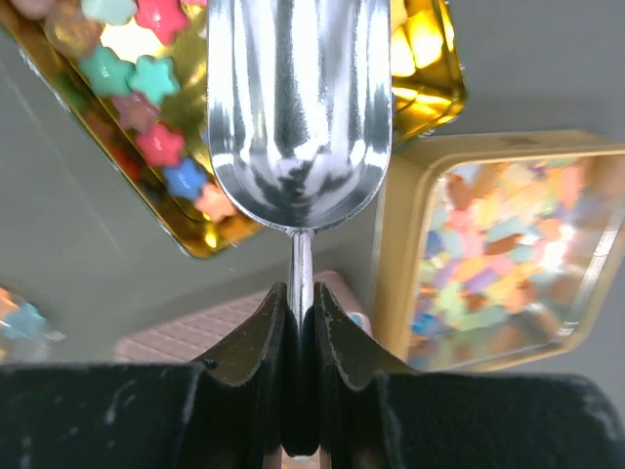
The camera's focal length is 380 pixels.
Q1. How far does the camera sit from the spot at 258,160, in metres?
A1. 0.109 m

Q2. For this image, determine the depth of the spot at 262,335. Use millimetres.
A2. 91 mm

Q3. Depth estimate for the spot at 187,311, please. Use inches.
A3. 10.7 in

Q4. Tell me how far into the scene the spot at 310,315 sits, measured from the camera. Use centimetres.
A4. 10.9 cm

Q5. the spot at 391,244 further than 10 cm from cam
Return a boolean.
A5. true

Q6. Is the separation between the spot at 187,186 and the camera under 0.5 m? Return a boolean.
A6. true

